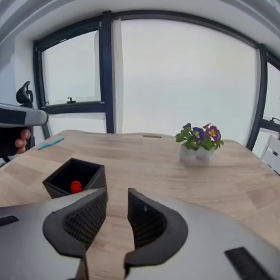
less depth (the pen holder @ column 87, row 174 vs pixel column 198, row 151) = the pen holder @ column 87, row 174
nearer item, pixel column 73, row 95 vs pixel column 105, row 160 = pixel column 105, row 160
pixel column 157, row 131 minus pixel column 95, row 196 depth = 96.6 centimeters
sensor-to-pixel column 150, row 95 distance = 90.8 centimeters
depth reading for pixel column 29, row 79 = 63.9 centimeters
